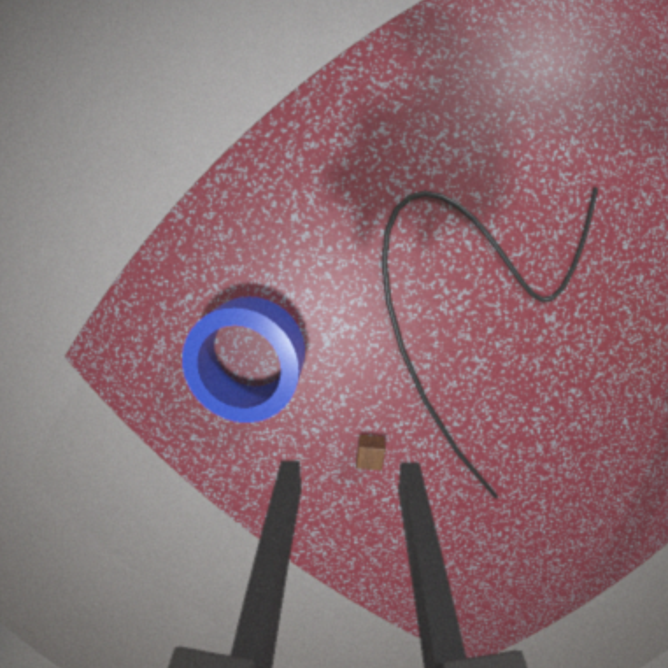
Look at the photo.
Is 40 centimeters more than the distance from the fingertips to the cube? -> yep
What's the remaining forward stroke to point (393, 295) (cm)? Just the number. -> 23.4
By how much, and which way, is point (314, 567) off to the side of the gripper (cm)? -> 5.3 left
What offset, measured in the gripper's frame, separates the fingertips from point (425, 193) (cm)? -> 6.3 right; 11.4 up; 22.8 forward
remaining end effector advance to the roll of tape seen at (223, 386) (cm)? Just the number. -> 21.2
